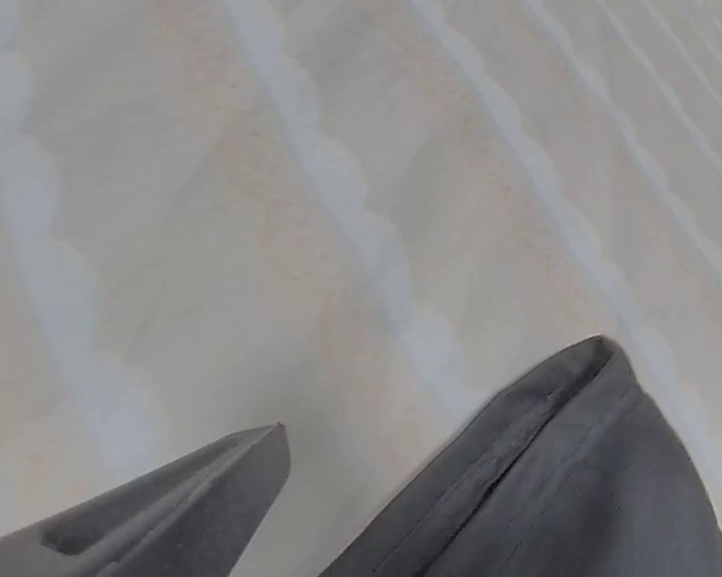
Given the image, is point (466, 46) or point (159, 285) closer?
point (159, 285)

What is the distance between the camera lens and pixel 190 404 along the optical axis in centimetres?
11.0

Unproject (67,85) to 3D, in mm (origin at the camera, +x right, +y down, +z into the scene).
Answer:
(-83, -51, 120)

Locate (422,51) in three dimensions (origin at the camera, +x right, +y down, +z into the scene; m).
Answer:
(0.020, -0.089, 0.167)

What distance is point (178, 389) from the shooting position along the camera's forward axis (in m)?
0.110

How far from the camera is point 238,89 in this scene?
13.7 cm

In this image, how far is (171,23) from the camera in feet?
0.442

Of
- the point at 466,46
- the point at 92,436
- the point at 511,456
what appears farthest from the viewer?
the point at 466,46

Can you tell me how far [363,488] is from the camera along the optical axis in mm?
116

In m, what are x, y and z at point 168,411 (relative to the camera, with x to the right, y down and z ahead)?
(-0.043, 0.028, 0.109)

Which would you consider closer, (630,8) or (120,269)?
(120,269)

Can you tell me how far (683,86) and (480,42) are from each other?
176 millimetres

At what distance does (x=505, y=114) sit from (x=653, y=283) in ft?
0.308

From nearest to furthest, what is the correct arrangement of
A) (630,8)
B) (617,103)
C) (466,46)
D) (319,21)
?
(319,21) → (466,46) → (617,103) → (630,8)

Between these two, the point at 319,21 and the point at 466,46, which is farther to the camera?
the point at 466,46

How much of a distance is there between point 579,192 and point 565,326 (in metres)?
0.059

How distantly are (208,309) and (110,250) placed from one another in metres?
0.027

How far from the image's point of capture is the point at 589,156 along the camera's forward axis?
7.21 inches

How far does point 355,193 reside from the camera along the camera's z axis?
0.140 metres

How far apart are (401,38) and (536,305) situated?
0.365 ft

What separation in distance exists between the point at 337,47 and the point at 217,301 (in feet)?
0.312

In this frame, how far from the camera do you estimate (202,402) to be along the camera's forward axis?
0.111 meters

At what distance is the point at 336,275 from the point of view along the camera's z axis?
13.1 centimetres
